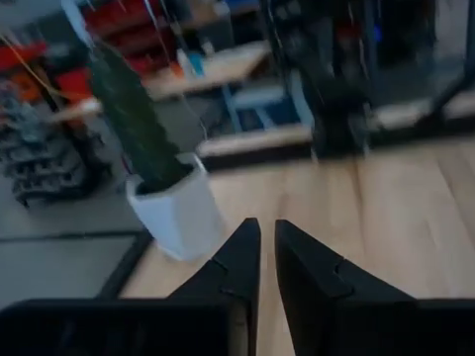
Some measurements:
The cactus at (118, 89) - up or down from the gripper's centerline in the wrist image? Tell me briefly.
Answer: Up from the camera's view.
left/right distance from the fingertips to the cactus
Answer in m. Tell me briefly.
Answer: 0.17 metres left to line up with the cactus.
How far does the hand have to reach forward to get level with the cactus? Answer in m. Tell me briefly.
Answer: 0.35 metres ahead.
